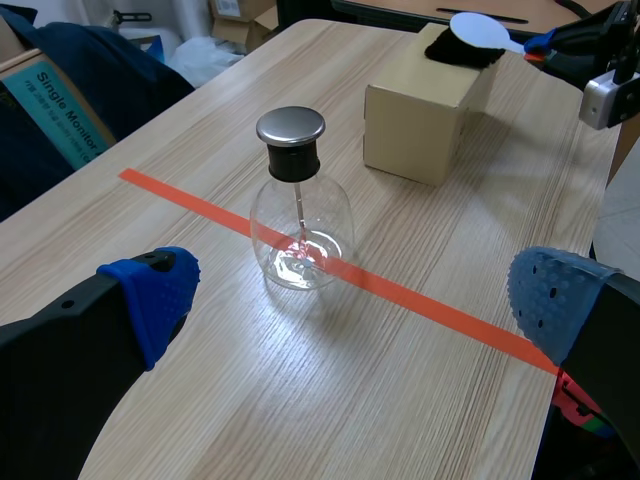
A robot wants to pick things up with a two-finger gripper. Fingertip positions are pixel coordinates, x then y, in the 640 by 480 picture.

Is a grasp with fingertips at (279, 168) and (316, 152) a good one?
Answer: No

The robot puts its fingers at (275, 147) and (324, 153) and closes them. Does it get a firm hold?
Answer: No

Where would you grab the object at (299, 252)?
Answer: [[261, 176], [333, 144]]

